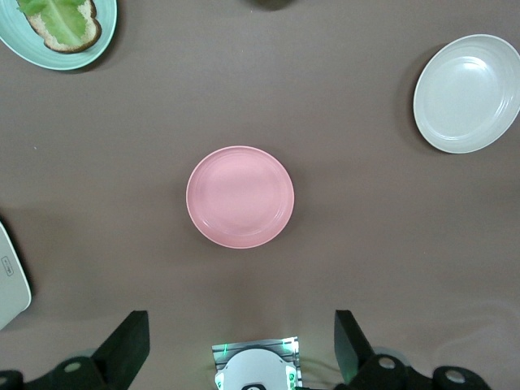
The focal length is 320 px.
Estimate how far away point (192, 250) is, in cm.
63.2
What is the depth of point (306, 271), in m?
0.657
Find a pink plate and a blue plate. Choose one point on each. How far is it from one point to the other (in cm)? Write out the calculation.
Pink plate: pixel (239, 192), depth ~ 59.8 cm
Blue plate: pixel (19, 36), depth ~ 49.4 cm
Difference across the image ~ 41.9 cm
Depth difference = 59.8 - 49.4 = 10.4 cm
Total distance = sqrt(difference across the image**2 + depth difference**2) = sqrt(41.9**2 + 10.4**2) = 43.2 cm
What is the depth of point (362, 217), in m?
0.625
